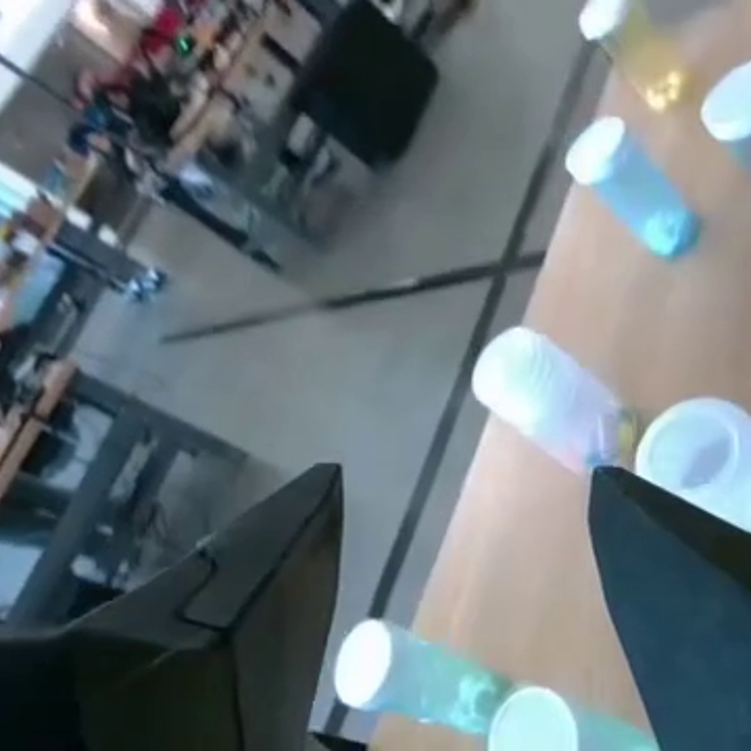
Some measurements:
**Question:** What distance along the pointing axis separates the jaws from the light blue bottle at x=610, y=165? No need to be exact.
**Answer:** 17 cm

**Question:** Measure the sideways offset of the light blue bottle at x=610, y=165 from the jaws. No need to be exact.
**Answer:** Right by 6 cm

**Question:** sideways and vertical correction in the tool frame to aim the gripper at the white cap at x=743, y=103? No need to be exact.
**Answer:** Right by 9 cm, then up by 7 cm

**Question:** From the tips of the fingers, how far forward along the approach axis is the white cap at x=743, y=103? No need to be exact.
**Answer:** 13 cm

